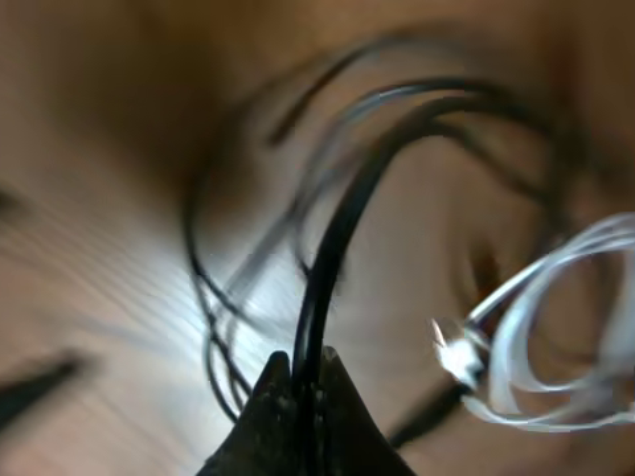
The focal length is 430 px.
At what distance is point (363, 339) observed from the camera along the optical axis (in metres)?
0.248

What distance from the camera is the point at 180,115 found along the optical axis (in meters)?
0.237

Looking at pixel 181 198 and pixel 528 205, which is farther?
pixel 181 198

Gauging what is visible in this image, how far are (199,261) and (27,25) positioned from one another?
17.2 cm

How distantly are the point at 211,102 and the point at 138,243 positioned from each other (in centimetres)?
9.8

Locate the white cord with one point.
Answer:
(586, 332)

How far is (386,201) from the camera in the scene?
230mm

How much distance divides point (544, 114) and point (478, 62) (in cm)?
4.0

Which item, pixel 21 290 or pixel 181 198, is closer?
pixel 181 198

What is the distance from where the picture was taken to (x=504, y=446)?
0.248m

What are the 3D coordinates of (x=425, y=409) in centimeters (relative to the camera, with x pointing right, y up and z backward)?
(6.2, -9.9, -25.1)

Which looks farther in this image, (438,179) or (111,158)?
(111,158)

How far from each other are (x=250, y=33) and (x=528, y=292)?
0.198m

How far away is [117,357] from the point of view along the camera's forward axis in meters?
0.280

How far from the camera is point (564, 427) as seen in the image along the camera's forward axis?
0.240 m

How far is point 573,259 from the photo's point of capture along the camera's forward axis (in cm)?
22.1

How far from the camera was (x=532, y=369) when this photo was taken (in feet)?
0.775

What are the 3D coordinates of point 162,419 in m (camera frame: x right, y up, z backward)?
(-0.106, -0.124, -0.285)
